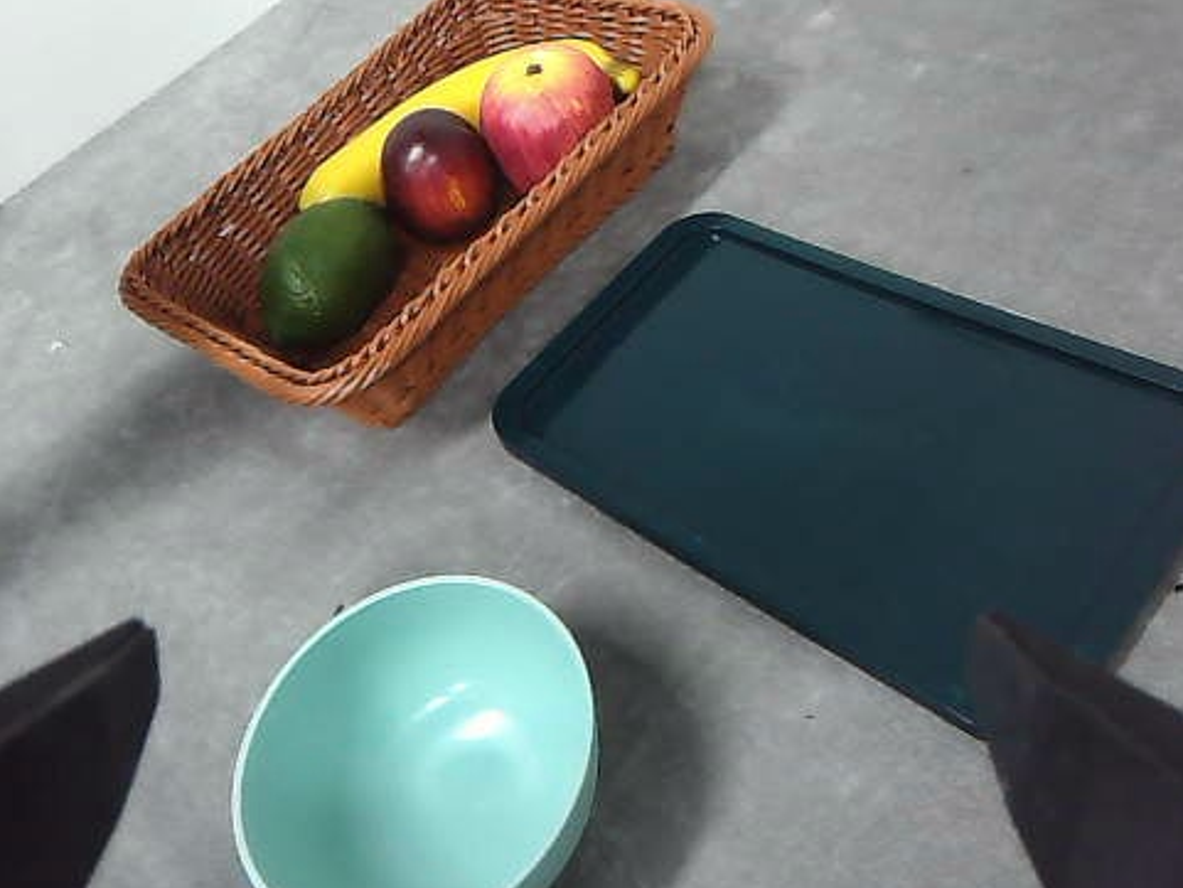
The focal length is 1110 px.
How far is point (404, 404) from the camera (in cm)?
51.4
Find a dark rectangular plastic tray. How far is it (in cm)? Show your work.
Position in the image: (874, 453)
Edges: (618, 273), (1162, 600)
Apparent size = √((1162 − 618)² + (600 − 273)²) = 635 px
Physical size ≈ 27.0 cm
Distance = focal length × physical size / apparent size = 1110 × 27.0 / 635 = 47.2 cm
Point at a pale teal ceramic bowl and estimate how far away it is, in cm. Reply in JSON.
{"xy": [419, 763], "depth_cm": 39.7}
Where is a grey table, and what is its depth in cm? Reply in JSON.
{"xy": [938, 20], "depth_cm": 61.1}
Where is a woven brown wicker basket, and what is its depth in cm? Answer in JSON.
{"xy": [569, 195], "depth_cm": 51.2}
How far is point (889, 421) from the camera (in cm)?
44.1
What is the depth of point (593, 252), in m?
0.57
